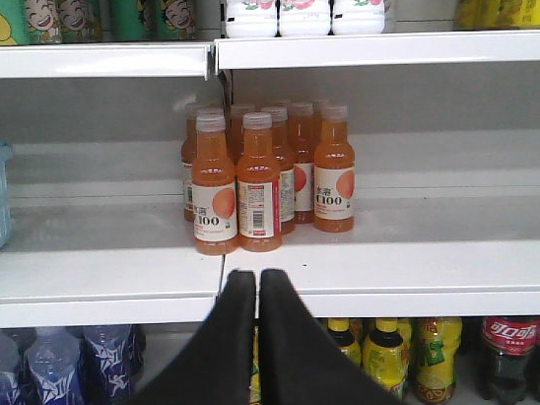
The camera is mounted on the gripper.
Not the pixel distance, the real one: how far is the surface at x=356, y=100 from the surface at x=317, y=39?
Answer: Approximately 38.6 centimetres
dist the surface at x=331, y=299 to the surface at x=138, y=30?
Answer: Approximately 50.8 centimetres
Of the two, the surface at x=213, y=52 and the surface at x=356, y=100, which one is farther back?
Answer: The surface at x=356, y=100
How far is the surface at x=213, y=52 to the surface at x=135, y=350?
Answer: Approximately 58.0 centimetres
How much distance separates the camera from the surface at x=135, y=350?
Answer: Approximately 86.8 centimetres
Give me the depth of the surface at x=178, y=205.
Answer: Approximately 89.2 centimetres
